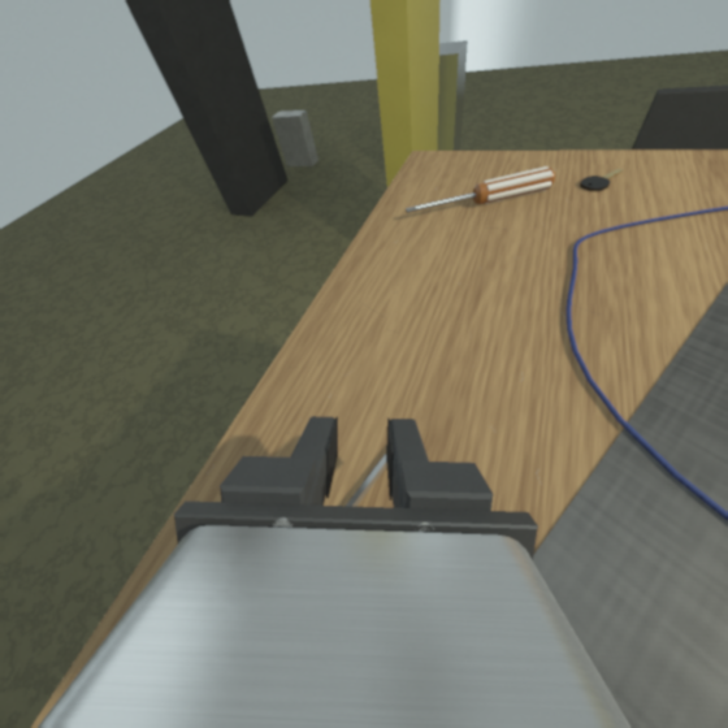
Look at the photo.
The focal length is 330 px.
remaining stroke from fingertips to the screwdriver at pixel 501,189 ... 20 cm
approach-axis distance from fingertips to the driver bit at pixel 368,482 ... 2 cm
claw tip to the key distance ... 34 cm
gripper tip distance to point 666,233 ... 30 cm
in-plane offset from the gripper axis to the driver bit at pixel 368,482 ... right by 0 cm; down by 3 cm
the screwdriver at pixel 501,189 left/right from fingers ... right by 12 cm
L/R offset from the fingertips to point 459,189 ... right by 10 cm
